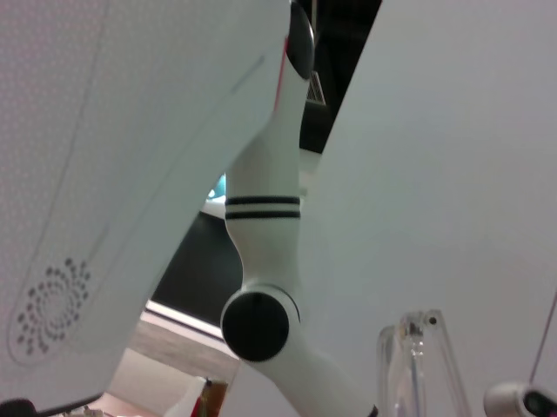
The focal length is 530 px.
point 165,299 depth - 4289 millimetres.
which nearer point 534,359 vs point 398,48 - Point 534,359.
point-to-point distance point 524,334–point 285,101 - 487 millimetres.
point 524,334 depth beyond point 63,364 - 456 millimetres.
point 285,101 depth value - 403 millimetres.
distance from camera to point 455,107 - 770 millimetres.
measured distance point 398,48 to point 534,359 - 481 millimetres.
